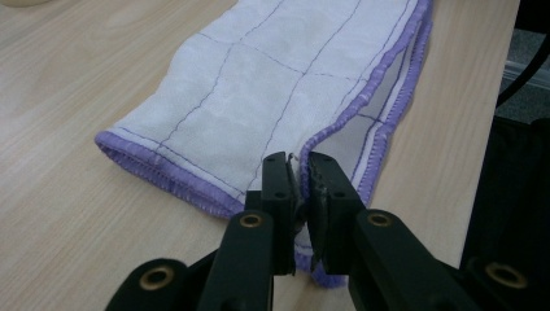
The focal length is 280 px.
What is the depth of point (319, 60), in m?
0.157
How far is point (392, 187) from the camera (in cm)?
13.1
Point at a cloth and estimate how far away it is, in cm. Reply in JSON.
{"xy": [260, 91], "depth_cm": 13.4}
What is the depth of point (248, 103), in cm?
12.8
